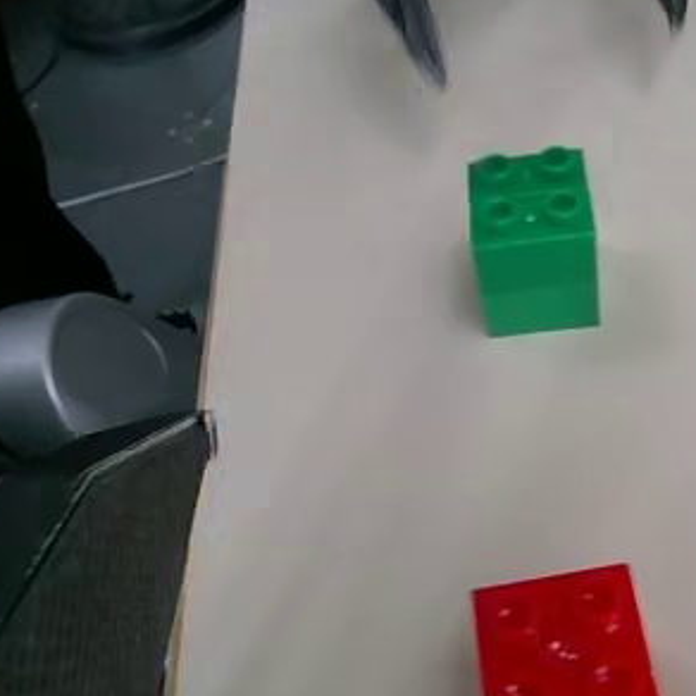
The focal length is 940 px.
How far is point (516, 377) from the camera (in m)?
0.26
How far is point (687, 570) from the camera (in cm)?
21.4
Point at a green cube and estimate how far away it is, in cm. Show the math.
Location: (532, 210)
Endpoints: (524, 158), (543, 329)
Size in pixels = √((543 - 524)² + (329 - 158)²) = 172 px
True size ≈ 4.6 cm
Depth = focal length · true size / size in pixels = 940 · 4.6 / 172 = 25.1 cm
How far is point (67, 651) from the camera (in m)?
0.07
